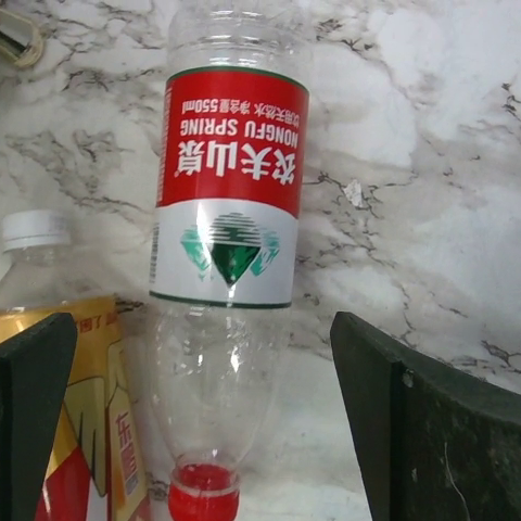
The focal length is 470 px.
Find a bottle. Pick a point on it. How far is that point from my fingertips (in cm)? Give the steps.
Where the fingertips would meet: pixel (200, 322), depth ~ 14.9 cm
Bottle: pixel (239, 56), depth ~ 17.9 cm
Forward = object depth - fingertip depth = 17.9 - 14.9 = 3.0 cm
Right of the fingertips ~ 1.4 cm
Down from the fingertips ~ -9.7 cm
Distance = sqrt(forward**2 + right**2 + down**2) = sqrt(3.0**2 + 1.4**2 + (-9.7)**2) = 10.2 cm
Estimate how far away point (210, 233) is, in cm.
17.9
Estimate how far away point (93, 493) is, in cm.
19.5
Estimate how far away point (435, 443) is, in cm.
7.9
